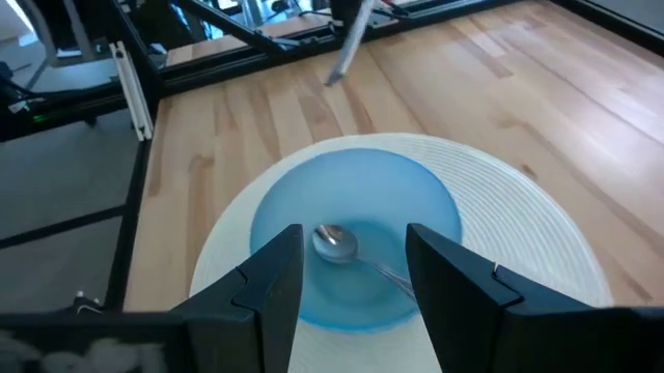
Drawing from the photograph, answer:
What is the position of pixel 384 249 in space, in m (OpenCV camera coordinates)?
(0.052, 0.062, 0.324)

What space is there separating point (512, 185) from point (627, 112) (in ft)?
0.630

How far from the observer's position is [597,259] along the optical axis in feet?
0.949

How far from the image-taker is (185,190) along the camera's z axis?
42.1cm

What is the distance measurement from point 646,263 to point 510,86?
0.891 ft

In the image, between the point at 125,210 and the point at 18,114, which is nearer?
the point at 125,210

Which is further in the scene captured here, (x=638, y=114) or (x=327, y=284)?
(x=638, y=114)

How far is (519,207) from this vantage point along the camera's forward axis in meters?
0.333

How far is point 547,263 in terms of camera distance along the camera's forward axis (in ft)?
0.959

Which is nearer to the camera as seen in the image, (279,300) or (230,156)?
(279,300)

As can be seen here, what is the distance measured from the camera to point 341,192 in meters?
0.341

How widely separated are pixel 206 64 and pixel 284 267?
61.0cm

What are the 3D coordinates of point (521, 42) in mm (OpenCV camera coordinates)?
(301, -224, 528)

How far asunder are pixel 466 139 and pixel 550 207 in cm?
12.3

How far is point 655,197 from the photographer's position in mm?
321

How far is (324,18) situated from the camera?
2.199ft

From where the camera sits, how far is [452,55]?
53.4cm
